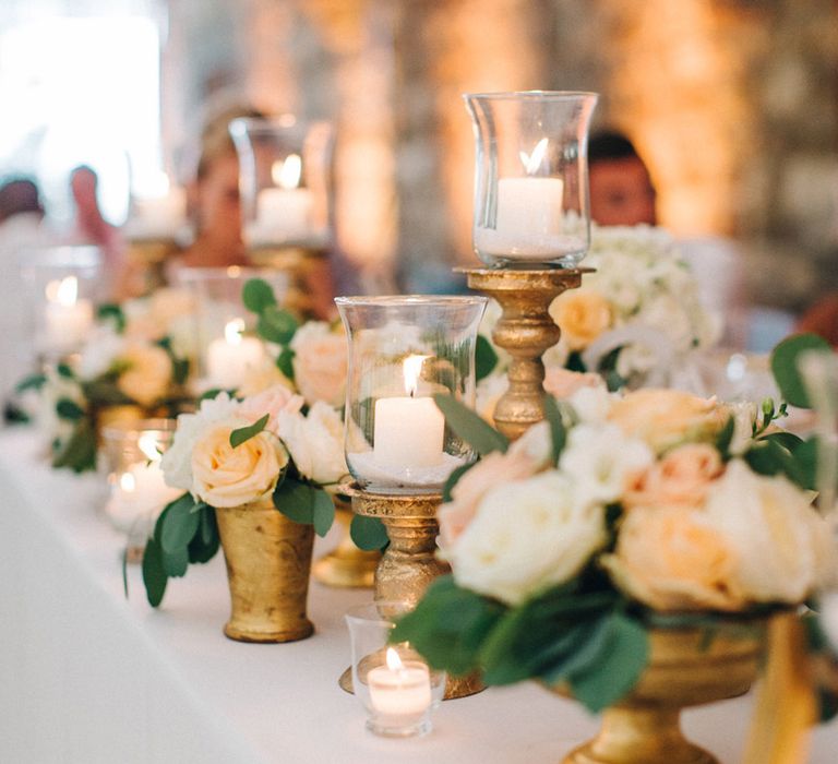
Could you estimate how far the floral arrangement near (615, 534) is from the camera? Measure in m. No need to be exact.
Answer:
1.1 meters
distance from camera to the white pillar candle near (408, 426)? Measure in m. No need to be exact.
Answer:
1.4 meters
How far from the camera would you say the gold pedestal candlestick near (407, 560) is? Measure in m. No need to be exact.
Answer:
1.4 meters
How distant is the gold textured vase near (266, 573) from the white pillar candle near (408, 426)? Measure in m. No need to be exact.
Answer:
0.2 meters
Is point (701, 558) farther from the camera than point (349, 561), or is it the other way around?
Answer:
point (349, 561)
